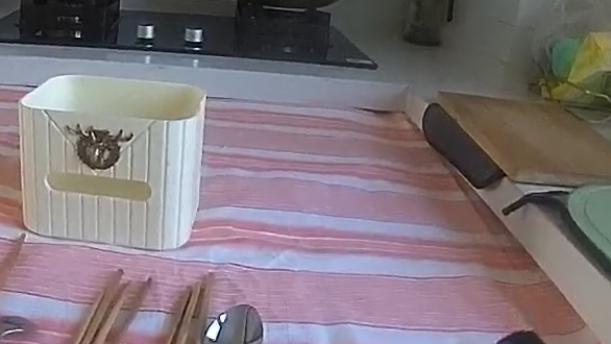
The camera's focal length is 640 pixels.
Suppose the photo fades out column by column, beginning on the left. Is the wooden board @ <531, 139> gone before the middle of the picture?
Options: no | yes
no
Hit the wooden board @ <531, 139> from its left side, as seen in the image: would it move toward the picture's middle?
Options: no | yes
no
